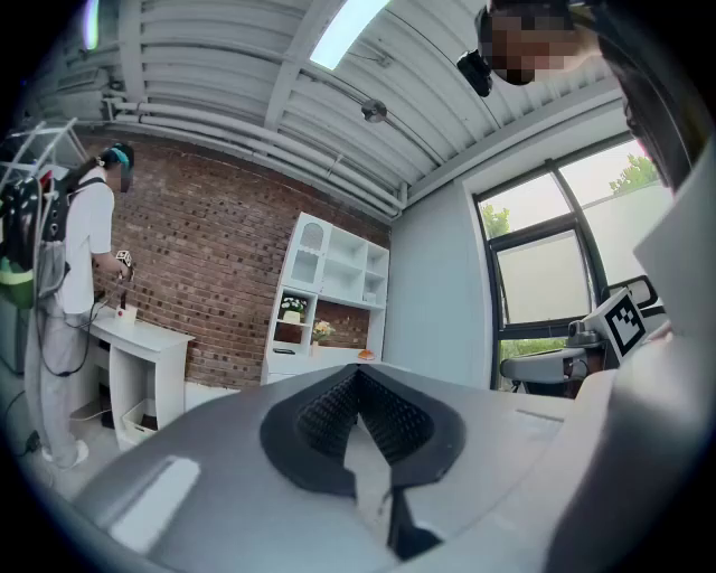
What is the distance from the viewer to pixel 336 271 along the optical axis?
1.665 metres

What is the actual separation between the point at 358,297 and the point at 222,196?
1616 mm

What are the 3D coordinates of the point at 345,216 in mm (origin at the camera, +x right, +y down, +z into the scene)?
(-169, -828, 2013)

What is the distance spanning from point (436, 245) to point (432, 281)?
40.5 cm

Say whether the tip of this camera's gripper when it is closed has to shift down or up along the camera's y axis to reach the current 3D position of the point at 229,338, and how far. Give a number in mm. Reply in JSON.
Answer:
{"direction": "down", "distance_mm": 389}

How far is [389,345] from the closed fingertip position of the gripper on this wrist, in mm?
1915

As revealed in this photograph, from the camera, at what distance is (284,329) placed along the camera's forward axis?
4.507 ft

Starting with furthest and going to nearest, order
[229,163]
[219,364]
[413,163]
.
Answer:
[413,163], [229,163], [219,364]

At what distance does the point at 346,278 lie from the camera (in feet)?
5.728

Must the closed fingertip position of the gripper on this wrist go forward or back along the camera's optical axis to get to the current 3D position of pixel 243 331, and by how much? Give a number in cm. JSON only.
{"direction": "forward", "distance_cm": 108.2}

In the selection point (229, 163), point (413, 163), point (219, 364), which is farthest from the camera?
point (413, 163)

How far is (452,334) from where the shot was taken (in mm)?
1329

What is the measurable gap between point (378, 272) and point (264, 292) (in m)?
1.169

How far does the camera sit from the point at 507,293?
1290mm

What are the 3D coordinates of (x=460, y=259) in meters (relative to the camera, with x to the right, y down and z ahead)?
(0.957, -0.227, 1.446)

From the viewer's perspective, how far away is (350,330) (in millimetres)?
1754

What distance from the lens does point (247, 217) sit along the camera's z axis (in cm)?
135.1

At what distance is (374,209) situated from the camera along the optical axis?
2.095 meters

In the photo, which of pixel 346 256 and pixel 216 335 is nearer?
pixel 216 335

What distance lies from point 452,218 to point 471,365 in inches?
56.53

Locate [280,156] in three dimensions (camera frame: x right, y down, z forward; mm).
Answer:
(-776, -1258, 1351)

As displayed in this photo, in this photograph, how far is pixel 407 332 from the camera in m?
1.723

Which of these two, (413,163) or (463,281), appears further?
(413,163)

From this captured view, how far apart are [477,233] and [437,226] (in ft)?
1.513

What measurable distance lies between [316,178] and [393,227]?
1.292 metres

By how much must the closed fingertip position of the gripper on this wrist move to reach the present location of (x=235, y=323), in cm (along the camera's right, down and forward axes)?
(-100.1, 27.7, 105.8)

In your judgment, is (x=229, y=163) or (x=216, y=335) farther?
(x=229, y=163)
